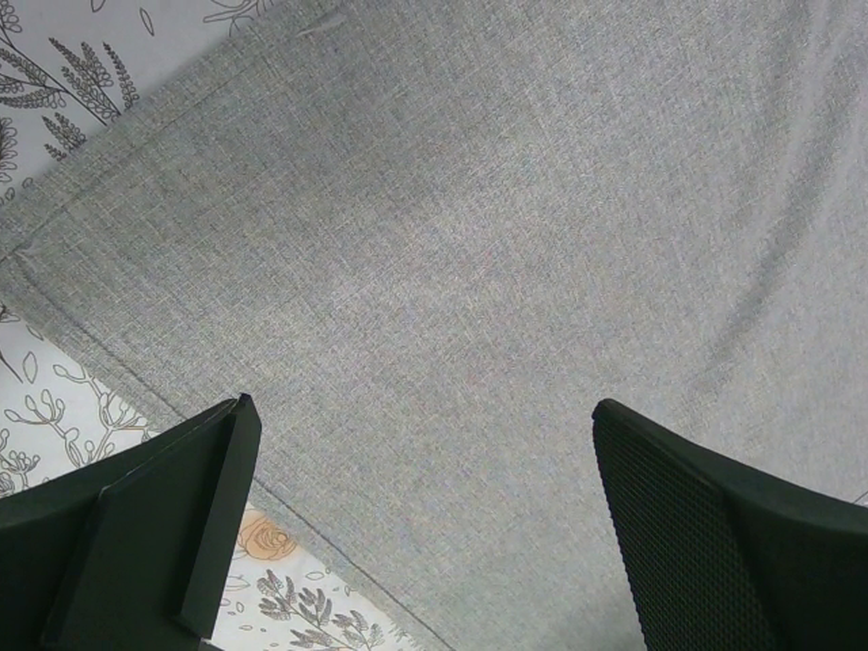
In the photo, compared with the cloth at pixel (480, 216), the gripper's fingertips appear lower.
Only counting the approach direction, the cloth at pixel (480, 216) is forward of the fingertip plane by 10.6 cm.
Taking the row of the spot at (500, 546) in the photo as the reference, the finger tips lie above it.
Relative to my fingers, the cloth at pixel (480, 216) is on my right.
